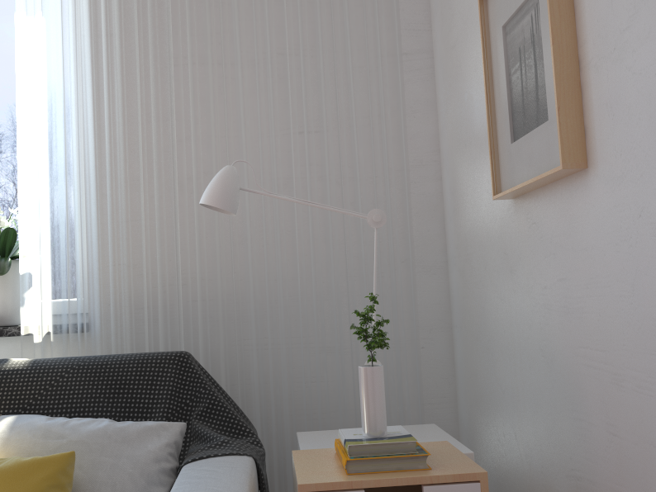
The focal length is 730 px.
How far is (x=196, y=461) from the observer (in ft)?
5.73

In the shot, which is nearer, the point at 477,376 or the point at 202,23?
the point at 477,376

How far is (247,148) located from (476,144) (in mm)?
759

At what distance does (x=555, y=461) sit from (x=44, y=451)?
1.20 metres

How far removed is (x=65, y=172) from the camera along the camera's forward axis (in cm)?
236

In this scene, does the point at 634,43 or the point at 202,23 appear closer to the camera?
the point at 634,43

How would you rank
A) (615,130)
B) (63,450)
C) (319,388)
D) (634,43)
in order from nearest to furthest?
(634,43) < (615,130) < (63,450) < (319,388)

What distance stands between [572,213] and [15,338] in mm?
1786

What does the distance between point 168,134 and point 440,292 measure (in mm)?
1049

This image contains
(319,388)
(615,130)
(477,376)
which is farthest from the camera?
(319,388)

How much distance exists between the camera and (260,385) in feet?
7.76

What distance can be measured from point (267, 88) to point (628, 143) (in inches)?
55.0

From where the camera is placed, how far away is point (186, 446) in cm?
198

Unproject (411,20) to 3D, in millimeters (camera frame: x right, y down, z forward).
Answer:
(289, -788, 2559)

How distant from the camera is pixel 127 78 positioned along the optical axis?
7.78 ft

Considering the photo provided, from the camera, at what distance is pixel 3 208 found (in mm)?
2640

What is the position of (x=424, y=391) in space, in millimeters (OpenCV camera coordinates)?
(321, 487, 2465)

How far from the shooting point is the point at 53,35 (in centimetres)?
237

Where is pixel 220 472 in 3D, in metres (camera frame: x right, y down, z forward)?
(-0.24, 0.50, 1.61)

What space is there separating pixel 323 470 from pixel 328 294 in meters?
0.99

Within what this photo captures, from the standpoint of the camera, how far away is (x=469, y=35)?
2123mm

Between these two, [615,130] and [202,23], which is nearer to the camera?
[615,130]

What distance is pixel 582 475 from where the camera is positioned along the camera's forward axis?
151 cm
